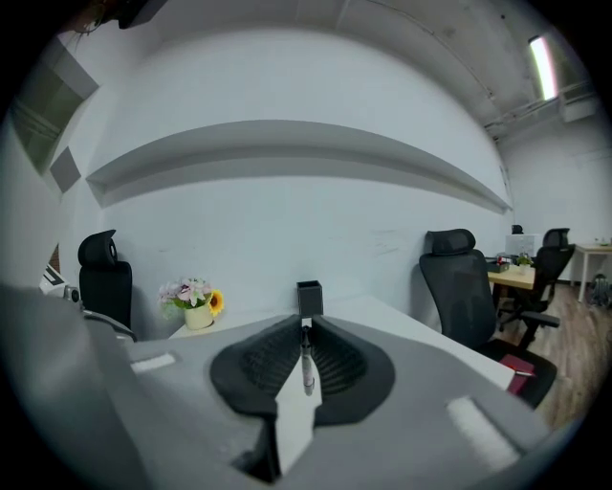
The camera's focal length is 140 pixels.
Looking at this photo, is the point at [354, 223] farther from the camera than the point at [186, 326]? (Y/N)
Y
At what distance from the camera does the point at [279, 233] appear, in cm? Just the number.
57.5
Is it more than 90cm from the camera to the black square pen holder near [308, 298]? (Y/N)
N
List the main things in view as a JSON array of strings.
["gripper", "white table", "black square holder", "pot of flowers", "office chairs", "wooden desk", "ceiling light", "wall"]
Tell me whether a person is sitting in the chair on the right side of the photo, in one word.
No
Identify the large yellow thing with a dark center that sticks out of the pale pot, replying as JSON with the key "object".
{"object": "sunflower"}
